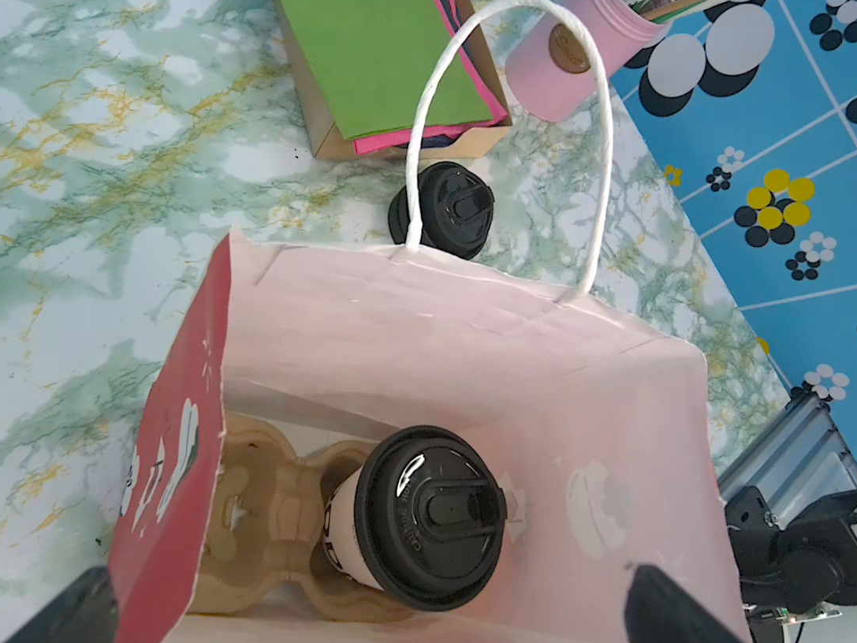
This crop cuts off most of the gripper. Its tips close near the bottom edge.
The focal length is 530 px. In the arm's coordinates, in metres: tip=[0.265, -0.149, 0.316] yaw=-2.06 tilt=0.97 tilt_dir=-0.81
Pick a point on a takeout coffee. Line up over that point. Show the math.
Takeout coffee: pixel (423, 514)
Where the gripper would land: (171, 564)
Error right in the picture ≈ 0.107 m
Error up in the picture ≈ 0.023 m
Picture right, in the arm's axes = (cos(yaw), sin(yaw)) = (cos(-2.06), sin(-2.06)) = (-0.470, -0.883)
Picture up, in the arm's axes = (-sin(yaw), cos(yaw)) = (0.883, -0.470)
Move = error right * picture right + error up * picture up = 0.107 * (-0.470, -0.883) + 0.023 * (0.883, -0.470) = (-0.030, -0.105) m
Target = tip + move = (0.265, -0.149) + (-0.030, -0.105) = (0.235, -0.254) m
Distance to move = sqrt((-0.030)^2 + (-0.105)^2) = 0.109 m
Already lined up (within 0.02 m)? 0.109 >= 0.02, so no
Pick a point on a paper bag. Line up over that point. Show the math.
Paper bag: pixel (439, 334)
Where the gripper would land: (171, 564)
Error right in the picture ≈ 0.086 m
Error up in the picture ≈ 0.093 m
Picture right, in the arm's axes = (cos(yaw), sin(yaw)) = (cos(-2.06), sin(-2.06)) = (-0.470, -0.883)
Picture up, in the arm's axes = (-sin(yaw), cos(yaw)) = (0.883, -0.470)
Move = error right * picture right + error up * picture up = 0.086 * (-0.470, -0.883) + 0.093 * (0.883, -0.470) = (0.042, -0.120) m
Target = tip + move = (0.265, -0.149) + (0.042, -0.120) = (0.307, -0.269) m
Distance to move = sqrt(0.042^2 + (-0.120)^2) = 0.127 m
Already lined up (within 0.02 m)? 0.127 >= 0.02, so no
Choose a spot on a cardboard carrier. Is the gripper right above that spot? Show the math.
Cardboard carrier: pixel (259, 506)
Where the gripper would land: (171, 564)
Error right in the picture ≈ 0.047 m
Error up in the picture ≈ 0.032 m
Picture right, in the arm's axes = (cos(yaw), sin(yaw)) = (cos(-2.06), sin(-2.06)) = (-0.470, -0.883)
Picture up, in the arm's axes = (-sin(yaw), cos(yaw)) = (0.883, -0.470)
Move = error right * picture right + error up * picture up = 0.047 * (-0.470, -0.883) + 0.032 * (0.883, -0.470) = (0.006, -0.057) m
Target = tip + move = (0.265, -0.149) + (0.006, -0.057) = (0.271, -0.206) m
Distance to move = sqrt(0.006^2 + (-0.057)^2) = 0.057 m
Lined up (within 0.02 m)? 0.057 >= 0.02, so no
